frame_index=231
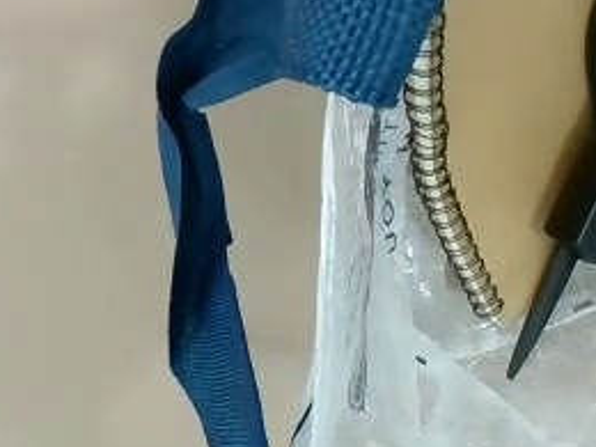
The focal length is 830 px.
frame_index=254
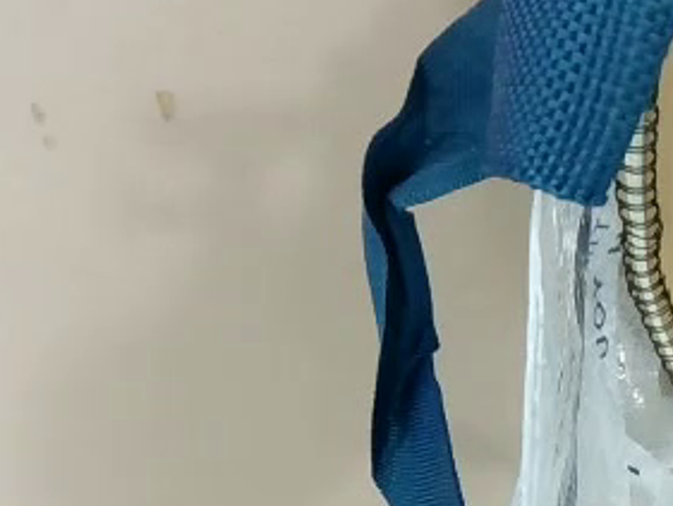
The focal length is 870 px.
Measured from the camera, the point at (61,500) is 37.9 cm away.
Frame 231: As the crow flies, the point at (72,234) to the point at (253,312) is 8.7 cm.
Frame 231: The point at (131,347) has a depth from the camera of 36.3 cm.
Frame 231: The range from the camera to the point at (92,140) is 34.6 cm.
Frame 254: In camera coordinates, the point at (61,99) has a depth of 36.2 cm.
